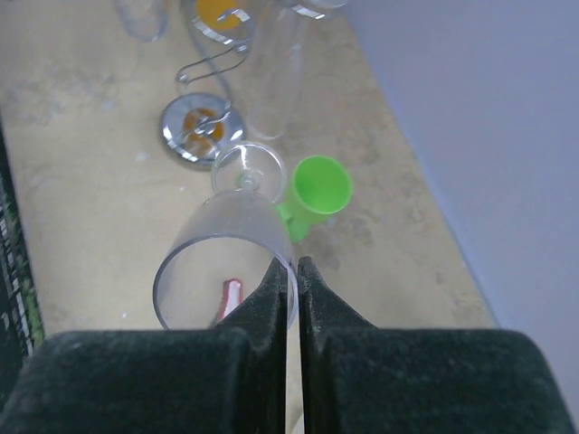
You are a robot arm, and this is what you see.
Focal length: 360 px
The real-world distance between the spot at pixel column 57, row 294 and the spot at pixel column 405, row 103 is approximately 72 cm.
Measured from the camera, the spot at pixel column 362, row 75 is 79 cm away.
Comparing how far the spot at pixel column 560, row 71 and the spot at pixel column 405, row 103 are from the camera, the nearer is the spot at pixel column 560, row 71.
